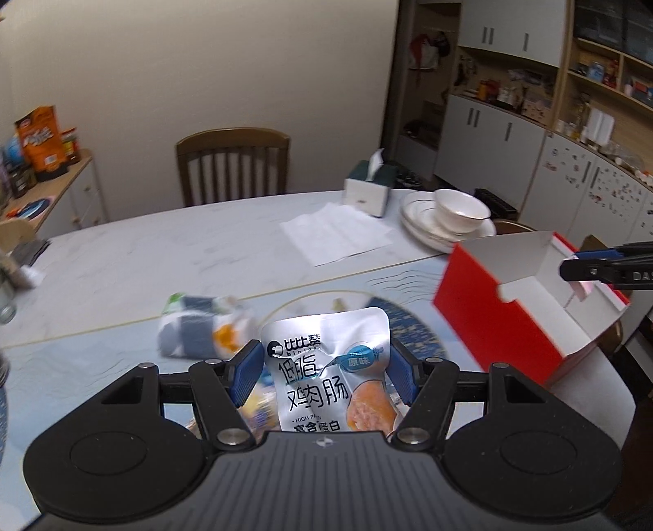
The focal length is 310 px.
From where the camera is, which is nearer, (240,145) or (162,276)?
(162,276)

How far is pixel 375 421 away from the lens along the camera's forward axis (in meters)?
0.121

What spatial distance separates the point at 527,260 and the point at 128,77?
4.324 feet

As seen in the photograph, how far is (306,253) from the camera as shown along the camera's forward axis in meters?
0.507

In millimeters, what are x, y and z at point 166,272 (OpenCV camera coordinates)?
(-252, 10, 436)

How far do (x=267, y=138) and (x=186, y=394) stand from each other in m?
1.154

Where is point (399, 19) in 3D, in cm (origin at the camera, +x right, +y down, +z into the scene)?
(75.1, -250.8, 230.6)

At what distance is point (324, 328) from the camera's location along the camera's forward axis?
0.479ft

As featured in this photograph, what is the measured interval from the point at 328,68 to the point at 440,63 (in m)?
2.052

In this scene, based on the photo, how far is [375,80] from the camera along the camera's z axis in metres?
1.197

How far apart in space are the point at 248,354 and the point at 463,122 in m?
2.664

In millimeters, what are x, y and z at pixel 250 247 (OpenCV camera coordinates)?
(-129, -30, 508)

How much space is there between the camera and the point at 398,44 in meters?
2.479

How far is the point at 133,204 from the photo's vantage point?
42.77 inches

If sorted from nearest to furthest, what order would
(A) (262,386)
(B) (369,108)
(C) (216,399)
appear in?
(C) (216,399), (A) (262,386), (B) (369,108)

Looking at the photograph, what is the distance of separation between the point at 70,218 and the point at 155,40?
0.693m

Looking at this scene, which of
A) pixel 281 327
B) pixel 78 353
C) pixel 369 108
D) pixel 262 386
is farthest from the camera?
pixel 369 108

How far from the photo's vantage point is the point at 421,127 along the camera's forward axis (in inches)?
106.09

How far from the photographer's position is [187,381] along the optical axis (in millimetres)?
90

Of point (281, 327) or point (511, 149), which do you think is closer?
point (281, 327)

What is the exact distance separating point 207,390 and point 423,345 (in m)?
0.339

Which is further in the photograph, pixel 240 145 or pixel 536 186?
pixel 536 186

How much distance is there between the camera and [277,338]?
0.145 meters
